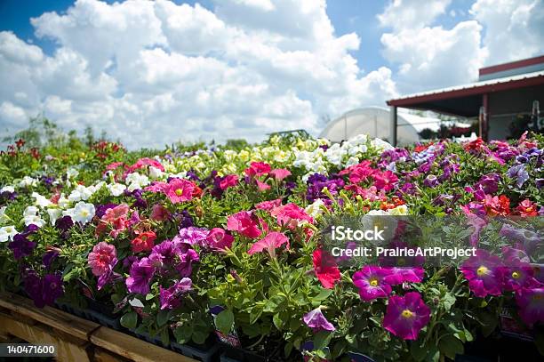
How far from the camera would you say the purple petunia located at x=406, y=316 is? 85.7 centimetres
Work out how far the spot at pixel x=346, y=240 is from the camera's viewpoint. 90.2 centimetres
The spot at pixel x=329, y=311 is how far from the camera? 88.0 centimetres
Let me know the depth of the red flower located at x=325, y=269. 88.3 centimetres
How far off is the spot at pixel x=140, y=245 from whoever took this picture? 95.3 centimetres
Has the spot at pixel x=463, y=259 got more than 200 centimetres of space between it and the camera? No
